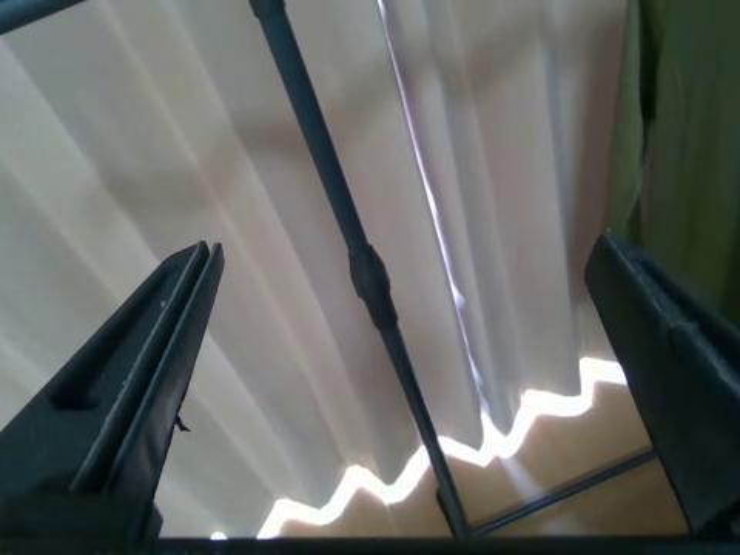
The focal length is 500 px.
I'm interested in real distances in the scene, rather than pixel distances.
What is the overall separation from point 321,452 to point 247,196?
67.4 cm

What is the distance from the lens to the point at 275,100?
65.0 centimetres

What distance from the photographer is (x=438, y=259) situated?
842 mm

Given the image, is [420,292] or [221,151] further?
[420,292]

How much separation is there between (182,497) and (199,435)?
19.7 cm

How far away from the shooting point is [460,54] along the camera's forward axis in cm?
68.4

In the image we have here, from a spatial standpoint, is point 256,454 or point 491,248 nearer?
point 491,248

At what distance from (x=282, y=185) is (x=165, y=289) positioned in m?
0.589

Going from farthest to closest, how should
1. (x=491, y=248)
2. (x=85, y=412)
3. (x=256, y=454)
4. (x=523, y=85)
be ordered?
(x=256, y=454), (x=491, y=248), (x=523, y=85), (x=85, y=412)

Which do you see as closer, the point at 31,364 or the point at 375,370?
the point at 31,364

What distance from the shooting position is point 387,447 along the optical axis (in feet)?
3.699

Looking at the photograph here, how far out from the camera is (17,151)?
594mm

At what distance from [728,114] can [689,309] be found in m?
0.627

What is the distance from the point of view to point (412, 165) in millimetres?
727

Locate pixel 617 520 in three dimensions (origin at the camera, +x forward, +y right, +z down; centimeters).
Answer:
(101.2, 50.0, 49.2)

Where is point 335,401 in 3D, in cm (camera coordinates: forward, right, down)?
(102.2, -7.2, 25.2)

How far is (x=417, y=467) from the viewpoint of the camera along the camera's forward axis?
120.2 cm

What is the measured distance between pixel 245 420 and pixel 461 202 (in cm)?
59.4

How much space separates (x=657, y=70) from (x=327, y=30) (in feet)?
1.403

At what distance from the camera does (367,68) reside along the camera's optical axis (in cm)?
63.9

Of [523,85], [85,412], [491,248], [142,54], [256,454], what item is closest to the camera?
[85,412]

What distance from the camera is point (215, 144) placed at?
0.643 m

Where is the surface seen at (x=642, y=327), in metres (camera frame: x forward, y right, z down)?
(0.132, 0.071, 0.013)
